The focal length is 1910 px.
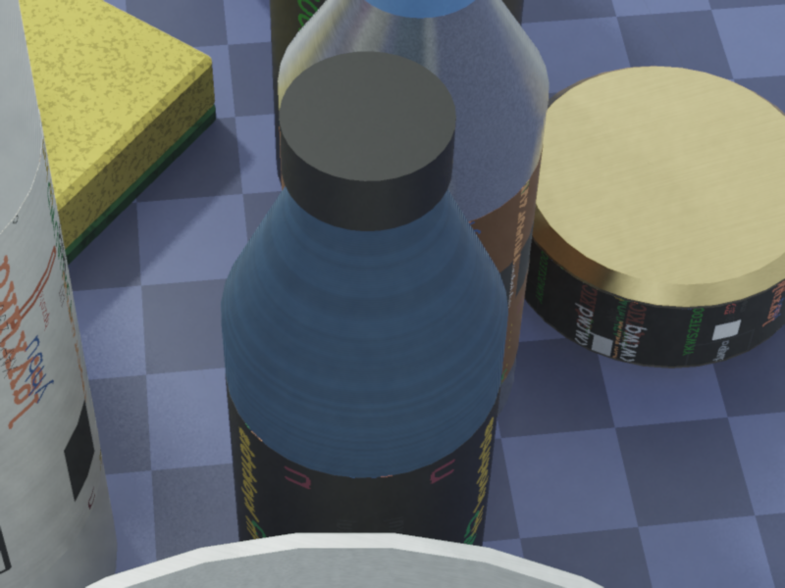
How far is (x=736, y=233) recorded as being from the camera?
49.3 centimetres

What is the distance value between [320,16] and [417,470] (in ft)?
0.35

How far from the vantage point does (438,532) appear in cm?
38.8

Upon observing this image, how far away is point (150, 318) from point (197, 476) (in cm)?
5.3

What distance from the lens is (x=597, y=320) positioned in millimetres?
497

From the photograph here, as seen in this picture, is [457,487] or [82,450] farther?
[82,450]

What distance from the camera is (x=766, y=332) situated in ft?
1.67

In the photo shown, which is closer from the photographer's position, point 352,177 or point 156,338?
point 352,177

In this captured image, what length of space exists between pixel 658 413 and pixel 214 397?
11.7 centimetres

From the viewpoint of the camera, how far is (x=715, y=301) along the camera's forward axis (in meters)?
0.48

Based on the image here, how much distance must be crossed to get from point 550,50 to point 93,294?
162 millimetres

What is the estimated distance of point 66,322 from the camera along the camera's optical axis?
1.266ft

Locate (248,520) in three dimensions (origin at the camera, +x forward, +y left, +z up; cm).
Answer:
(40.1, 3.0, -4.8)

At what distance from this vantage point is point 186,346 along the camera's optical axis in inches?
20.12

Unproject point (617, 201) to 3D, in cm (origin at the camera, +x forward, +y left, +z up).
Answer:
(49.9, -5.9, 2.4)

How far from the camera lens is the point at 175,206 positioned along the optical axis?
0.54 meters

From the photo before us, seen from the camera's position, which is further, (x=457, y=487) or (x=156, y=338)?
(x=156, y=338)

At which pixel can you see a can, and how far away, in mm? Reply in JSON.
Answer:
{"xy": [660, 218], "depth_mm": 496}
